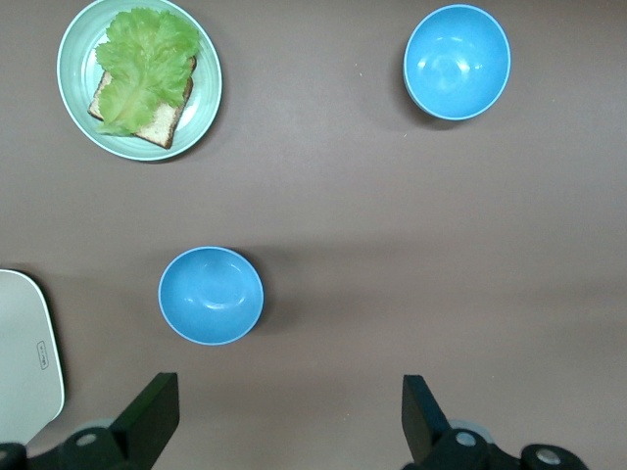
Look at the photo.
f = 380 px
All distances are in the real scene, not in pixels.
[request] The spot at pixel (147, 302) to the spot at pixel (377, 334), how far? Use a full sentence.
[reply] A straight line from the spot at pixel (147, 302) to the spot at pixel (377, 334) would be 13.4 inches long.
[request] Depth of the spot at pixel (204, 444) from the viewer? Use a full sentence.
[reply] In this image, the depth of the spot at pixel (204, 444) is roughly 23.1 inches.
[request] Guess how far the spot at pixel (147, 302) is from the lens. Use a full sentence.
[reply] From where the picture was taken, the spot at pixel (147, 302) is about 21.4 inches away.
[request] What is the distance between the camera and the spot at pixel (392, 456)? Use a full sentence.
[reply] From where the picture was taken, the spot at pixel (392, 456) is about 24.0 inches away.
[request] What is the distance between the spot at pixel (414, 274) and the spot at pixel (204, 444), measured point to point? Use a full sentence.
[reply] A straight line from the spot at pixel (414, 274) to the spot at pixel (204, 444) would be 16.4 inches long.
